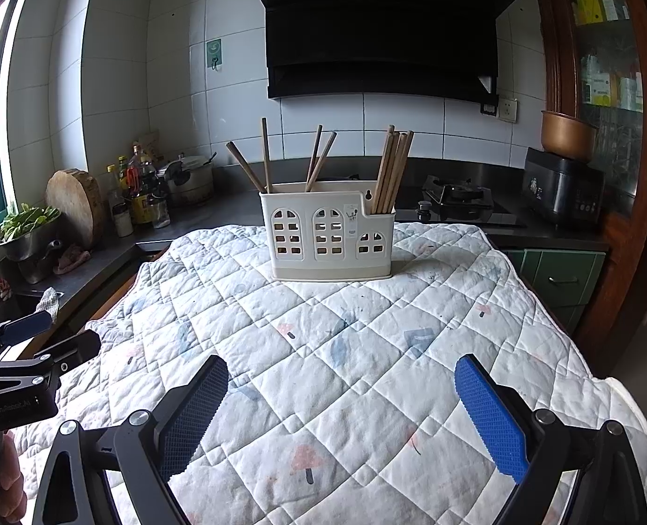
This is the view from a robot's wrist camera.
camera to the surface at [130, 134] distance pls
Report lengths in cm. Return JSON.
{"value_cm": 96}
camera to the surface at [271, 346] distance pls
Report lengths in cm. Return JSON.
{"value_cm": 33}
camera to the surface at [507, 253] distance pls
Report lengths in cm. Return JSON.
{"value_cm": 68}
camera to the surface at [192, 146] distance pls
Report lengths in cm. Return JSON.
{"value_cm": 114}
